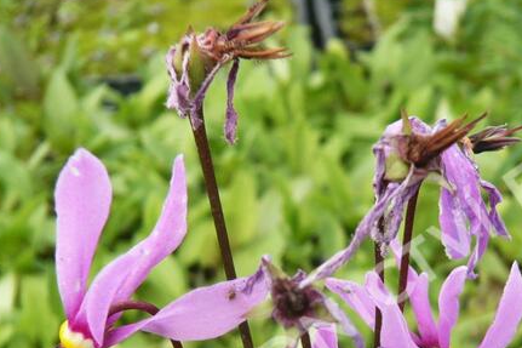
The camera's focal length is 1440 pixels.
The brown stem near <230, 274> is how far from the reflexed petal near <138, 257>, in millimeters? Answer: 14
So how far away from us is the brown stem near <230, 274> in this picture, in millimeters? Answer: 169
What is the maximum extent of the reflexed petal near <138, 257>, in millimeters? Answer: 21
